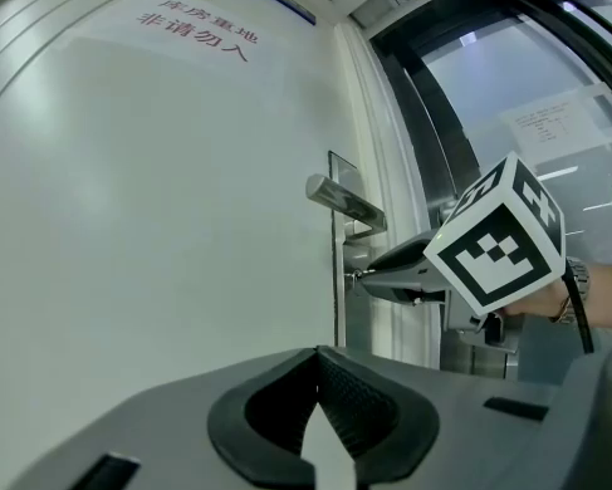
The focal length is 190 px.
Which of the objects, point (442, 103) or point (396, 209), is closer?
point (396, 209)

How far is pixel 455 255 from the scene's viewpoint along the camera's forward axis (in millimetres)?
97

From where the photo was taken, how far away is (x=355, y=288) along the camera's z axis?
24.7 centimetres

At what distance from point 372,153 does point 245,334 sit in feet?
1.171

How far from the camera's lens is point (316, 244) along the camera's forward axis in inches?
9.14

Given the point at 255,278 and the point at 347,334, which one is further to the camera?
the point at 347,334

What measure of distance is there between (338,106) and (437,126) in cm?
55.4

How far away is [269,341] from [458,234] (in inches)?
6.92

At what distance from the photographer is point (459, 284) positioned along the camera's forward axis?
10.1 centimetres

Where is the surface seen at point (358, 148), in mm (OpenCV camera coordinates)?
(104, -194, 352)

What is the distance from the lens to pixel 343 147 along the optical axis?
0.319 meters

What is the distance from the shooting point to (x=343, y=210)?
0.606 feet

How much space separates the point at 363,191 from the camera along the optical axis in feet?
1.040

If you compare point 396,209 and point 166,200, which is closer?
point 166,200

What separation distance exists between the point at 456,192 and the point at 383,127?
0.380 m

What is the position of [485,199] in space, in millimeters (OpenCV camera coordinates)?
(94, -26, 76)

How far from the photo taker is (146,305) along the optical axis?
0.371 feet
